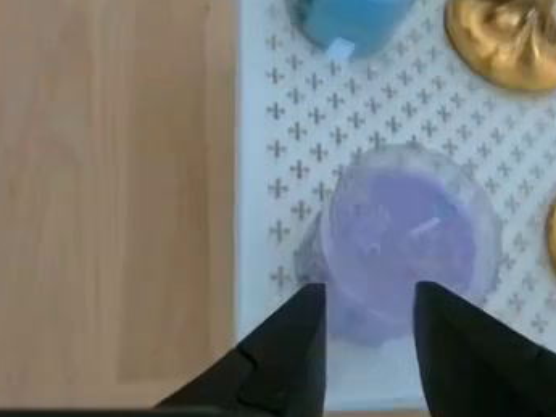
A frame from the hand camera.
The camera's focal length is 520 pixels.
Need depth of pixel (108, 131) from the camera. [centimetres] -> 33.3
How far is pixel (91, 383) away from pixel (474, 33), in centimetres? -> 25.2
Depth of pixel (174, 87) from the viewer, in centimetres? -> 35.5
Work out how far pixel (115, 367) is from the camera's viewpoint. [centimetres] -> 27.8
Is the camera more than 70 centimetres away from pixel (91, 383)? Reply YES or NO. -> NO
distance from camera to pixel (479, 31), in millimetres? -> 225
